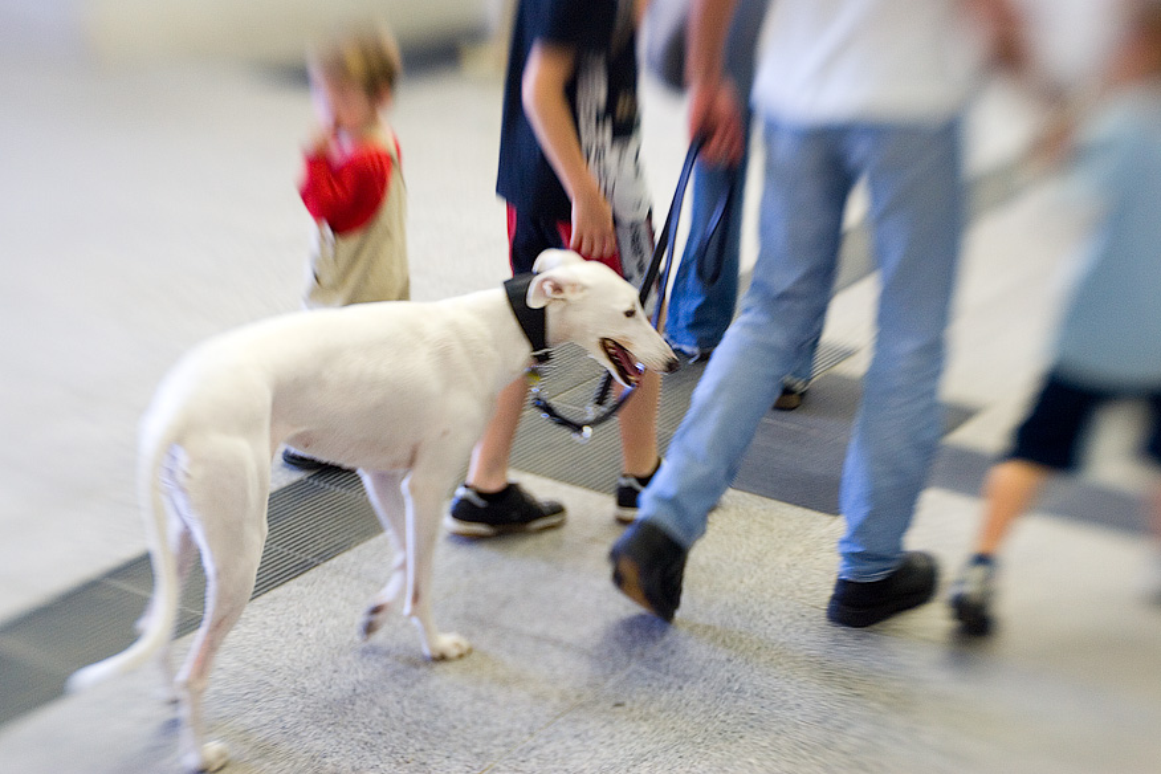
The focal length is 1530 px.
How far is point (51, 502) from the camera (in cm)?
321.7
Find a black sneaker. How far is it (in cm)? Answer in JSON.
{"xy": [500, 513], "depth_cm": 309.6}
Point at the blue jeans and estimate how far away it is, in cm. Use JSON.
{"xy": [799, 309], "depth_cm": 259.5}
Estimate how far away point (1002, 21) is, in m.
1.617
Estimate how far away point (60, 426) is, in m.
3.477
